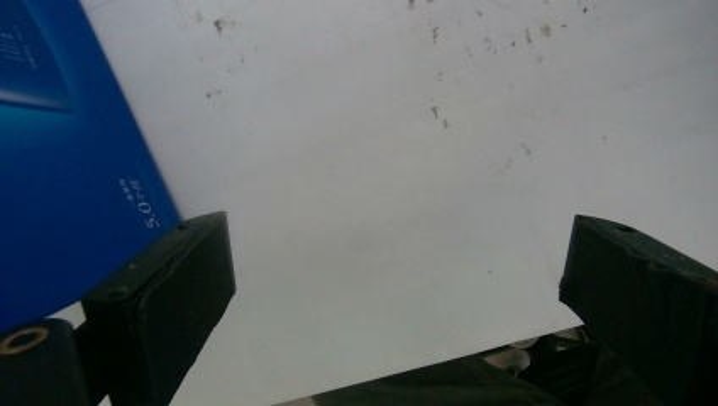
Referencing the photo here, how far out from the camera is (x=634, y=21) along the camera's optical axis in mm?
204

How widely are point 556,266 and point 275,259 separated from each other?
0.184 m

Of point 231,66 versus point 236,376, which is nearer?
point 231,66

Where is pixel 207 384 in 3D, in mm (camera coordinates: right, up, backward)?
(-113, -137, -274)

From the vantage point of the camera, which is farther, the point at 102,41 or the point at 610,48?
the point at 102,41

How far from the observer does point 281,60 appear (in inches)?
8.91

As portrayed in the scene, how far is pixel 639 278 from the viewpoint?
0.068m

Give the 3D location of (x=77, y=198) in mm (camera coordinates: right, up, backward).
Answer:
(-139, 2, -180)

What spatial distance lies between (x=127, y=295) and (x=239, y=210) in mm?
190

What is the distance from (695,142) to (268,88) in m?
0.256

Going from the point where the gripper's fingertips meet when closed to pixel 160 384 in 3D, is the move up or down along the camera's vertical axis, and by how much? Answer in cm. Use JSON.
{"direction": "down", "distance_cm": 2.7}

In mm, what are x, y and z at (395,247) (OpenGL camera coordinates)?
(25, -30, -241)

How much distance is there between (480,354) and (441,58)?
199mm

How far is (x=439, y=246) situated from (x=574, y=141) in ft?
0.338

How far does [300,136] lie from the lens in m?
0.234

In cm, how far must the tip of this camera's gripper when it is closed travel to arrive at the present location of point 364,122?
12.9

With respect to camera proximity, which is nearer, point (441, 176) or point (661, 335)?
point (661, 335)

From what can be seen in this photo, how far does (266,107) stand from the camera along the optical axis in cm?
23.3

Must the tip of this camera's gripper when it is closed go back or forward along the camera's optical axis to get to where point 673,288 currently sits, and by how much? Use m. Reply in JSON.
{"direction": "back", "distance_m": 0.052}

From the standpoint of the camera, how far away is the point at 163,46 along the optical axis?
9.13 inches

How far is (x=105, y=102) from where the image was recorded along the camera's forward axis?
8.65 inches

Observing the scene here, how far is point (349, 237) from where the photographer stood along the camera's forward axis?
0.797ft

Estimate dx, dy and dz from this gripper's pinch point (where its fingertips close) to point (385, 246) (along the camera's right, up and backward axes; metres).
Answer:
(0.008, -0.022, -0.129)

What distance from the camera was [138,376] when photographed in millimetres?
63

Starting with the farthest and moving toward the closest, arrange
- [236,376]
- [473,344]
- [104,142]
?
1. [236,376]
2. [473,344]
3. [104,142]

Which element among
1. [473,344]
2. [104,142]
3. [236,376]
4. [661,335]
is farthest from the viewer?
[236,376]

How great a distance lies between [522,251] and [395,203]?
3.41 inches
